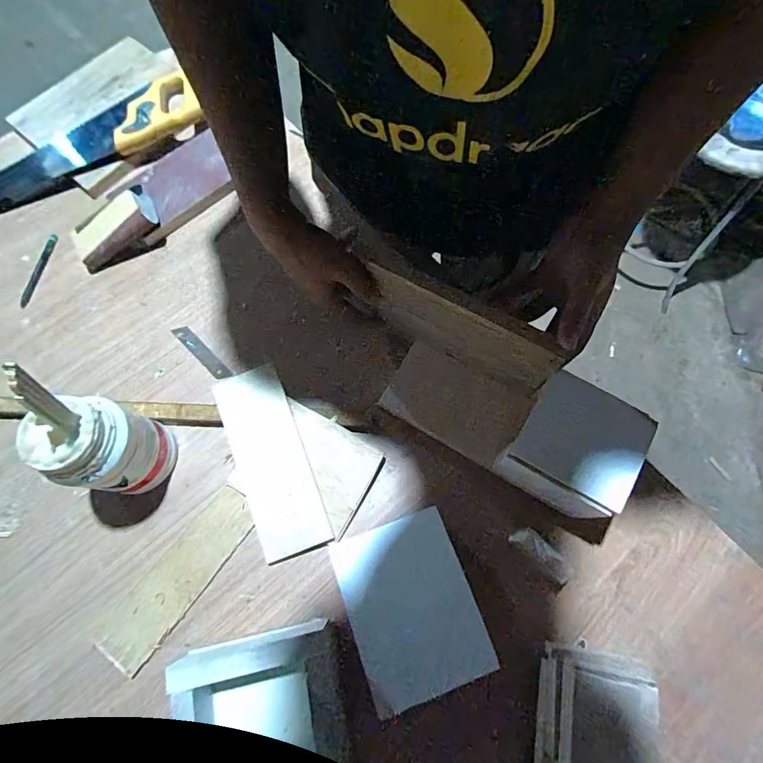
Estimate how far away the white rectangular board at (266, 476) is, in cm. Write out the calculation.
Endpoints: (242, 373), (300, 553)
Actual size ≈ 19.9 cm
Apparent size = √((300 - 242)² + (553 - 373)²) = 189 px
Focal length ≈ 430 px
Distance from the camera = focal length × actual size / apparent size = 430 × 19.9 / 189 = 45.3 cm
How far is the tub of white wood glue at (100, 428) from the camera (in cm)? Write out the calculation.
Endpoints: (7, 385), (178, 451)
Actual size ≈ 16.9 cm
Apparent size = √((178 - 7)² + (451 - 385)²) = 183 px
Distance from the camera = focal length × actual size / apparent size = 430 × 16.9 / 183 = 39.7 cm
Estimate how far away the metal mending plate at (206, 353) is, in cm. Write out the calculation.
Endpoints: (178, 328), (226, 378)
Actual size ≈ 8.3 cm
Apparent size = √((226 - 178)² + (378 - 328)²) = 69 px
Distance from the camera = focal length × actual size / apparent size = 430 × 8.3 / 69 = 51.7 cm
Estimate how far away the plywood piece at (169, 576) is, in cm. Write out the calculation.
Endpoints: (245, 500), (108, 661)
Actual size ≈ 21.0 cm
Apparent size = √((245 - 108)² + (661 - 500)²) = 211 px
Distance from the camera = focal length × actual size / apparent size = 430 × 21.0 / 211 = 42.8 cm
